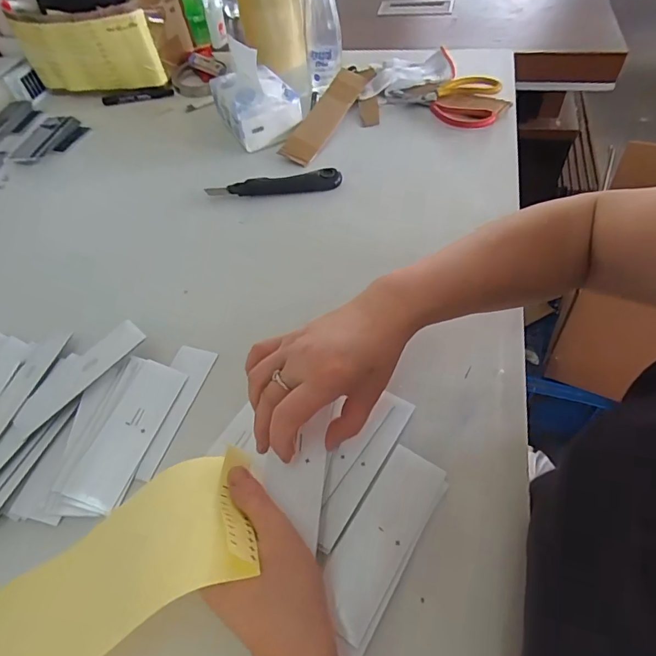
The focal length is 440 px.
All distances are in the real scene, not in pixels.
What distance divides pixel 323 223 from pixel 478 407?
0.302 metres

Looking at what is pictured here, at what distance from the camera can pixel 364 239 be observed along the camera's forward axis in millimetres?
545

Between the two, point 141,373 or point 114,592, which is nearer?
point 114,592

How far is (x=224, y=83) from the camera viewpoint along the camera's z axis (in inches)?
26.12

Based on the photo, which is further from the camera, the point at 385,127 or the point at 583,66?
the point at 583,66

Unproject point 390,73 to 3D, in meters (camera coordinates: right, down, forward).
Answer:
(0.100, -0.409, 0.708)

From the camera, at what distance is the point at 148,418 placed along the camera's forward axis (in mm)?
409

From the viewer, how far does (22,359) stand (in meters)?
0.465

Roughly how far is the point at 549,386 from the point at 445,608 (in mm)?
599

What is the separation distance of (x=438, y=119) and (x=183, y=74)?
19.77 inches

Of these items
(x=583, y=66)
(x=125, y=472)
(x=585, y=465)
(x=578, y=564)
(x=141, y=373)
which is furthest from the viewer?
(x=583, y=66)

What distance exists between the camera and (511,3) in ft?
3.061

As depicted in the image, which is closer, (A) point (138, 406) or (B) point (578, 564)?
(B) point (578, 564)

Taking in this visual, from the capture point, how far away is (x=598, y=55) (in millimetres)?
772

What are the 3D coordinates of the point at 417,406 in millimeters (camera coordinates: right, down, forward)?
(78, 69, 385)

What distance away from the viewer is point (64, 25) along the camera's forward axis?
2.308ft

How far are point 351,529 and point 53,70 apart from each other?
922mm

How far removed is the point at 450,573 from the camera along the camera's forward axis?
12.60 inches

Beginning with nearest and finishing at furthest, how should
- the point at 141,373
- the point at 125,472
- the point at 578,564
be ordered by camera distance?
the point at 578,564 < the point at 125,472 < the point at 141,373

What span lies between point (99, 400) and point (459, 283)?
340 mm

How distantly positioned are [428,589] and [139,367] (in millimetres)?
319

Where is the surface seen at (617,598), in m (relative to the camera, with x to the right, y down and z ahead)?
(0.140, 0.131, 0.212)

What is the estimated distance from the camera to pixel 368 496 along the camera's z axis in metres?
0.343
